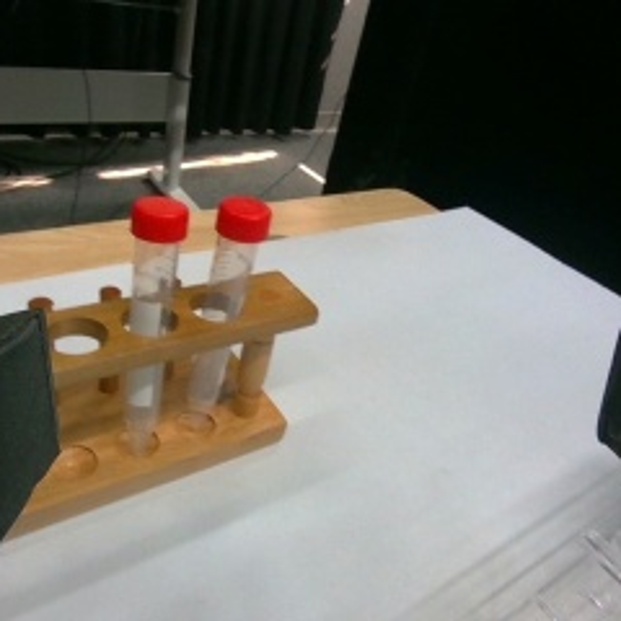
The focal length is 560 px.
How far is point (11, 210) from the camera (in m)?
1.64
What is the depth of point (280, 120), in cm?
256.3
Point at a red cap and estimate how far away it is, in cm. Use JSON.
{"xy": [241, 210], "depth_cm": 21.2}
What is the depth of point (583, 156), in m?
1.08
